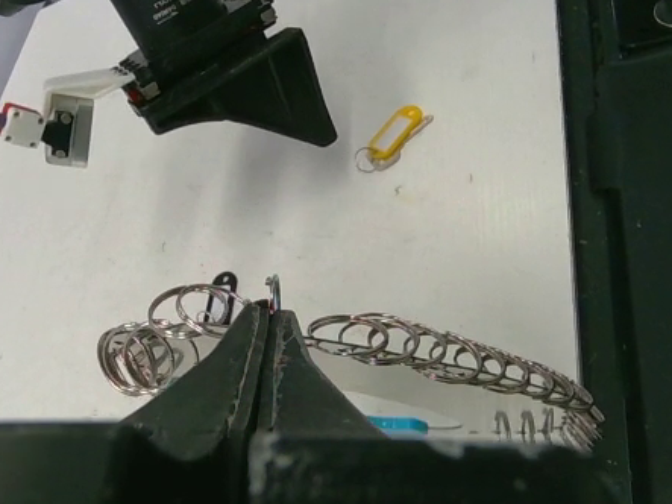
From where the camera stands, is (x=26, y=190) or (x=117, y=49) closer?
(x=26, y=190)

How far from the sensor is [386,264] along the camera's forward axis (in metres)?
0.391

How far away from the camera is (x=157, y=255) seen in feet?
1.620

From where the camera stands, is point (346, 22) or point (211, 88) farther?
point (346, 22)

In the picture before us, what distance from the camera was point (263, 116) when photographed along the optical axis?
352mm

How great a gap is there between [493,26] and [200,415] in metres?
0.421

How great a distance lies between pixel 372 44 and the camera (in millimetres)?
484

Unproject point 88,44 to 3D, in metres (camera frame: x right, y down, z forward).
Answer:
(-0.309, -0.259, 0.720)

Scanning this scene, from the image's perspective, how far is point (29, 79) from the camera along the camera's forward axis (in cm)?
75.6

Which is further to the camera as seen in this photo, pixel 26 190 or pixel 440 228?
pixel 26 190

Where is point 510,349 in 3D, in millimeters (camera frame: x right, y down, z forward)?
(94, 53, 332)

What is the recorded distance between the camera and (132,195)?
1.788ft

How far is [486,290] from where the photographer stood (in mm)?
353

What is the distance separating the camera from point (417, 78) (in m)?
0.448

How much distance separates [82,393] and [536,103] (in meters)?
0.398

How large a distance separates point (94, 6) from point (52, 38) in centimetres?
7.7

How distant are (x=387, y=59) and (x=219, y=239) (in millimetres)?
193

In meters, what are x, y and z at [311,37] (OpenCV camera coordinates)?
(-0.022, -0.189, 0.525)

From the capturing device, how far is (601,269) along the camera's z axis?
33.4 centimetres

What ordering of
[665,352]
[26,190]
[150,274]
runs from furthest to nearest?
1. [26,190]
2. [150,274]
3. [665,352]

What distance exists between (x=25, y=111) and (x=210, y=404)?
10.99 inches

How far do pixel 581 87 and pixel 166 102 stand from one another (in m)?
0.259

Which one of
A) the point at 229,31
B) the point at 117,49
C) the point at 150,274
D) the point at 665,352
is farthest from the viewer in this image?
the point at 117,49
